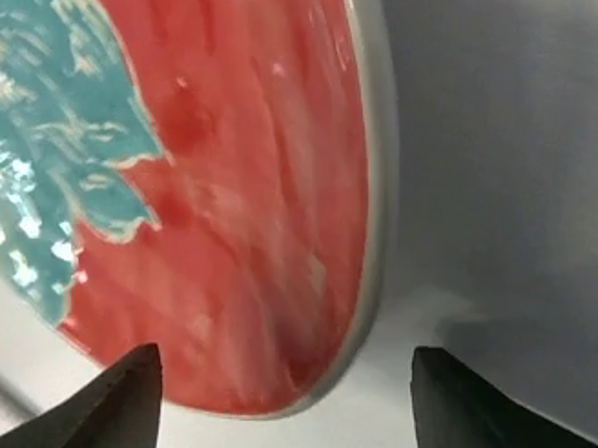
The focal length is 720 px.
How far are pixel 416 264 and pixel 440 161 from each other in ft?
0.085

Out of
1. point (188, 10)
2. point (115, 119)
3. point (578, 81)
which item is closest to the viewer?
point (578, 81)

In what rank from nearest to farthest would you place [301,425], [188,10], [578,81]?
1. [578,81]
2. [188,10]
3. [301,425]

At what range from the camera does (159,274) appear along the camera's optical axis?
0.185m

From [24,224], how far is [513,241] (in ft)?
0.512

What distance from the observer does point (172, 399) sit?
0.620 feet

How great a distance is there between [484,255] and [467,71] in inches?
1.37

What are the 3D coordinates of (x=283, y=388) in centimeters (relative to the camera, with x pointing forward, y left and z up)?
(15.1, 0.3, -3.5)

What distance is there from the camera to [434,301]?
14.4 cm

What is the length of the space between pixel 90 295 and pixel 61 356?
14.5 cm

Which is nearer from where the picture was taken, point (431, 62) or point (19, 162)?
point (431, 62)

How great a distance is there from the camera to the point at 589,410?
0.131 m

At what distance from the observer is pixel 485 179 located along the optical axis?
119 millimetres

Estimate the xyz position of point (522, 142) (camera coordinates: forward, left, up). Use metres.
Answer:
(0.111, -0.034, 0.012)

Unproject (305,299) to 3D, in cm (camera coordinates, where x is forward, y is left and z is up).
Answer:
(13.7, -0.1, -1.4)

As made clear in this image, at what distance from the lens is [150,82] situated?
148mm

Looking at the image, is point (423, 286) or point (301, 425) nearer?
point (423, 286)

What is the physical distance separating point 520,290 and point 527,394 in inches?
1.03

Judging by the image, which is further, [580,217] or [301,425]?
[301,425]

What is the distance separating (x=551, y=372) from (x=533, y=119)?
0.051m

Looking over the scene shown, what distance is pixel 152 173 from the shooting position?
0.168 m

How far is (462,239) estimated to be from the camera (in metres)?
0.130

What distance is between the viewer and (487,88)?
0.361 ft
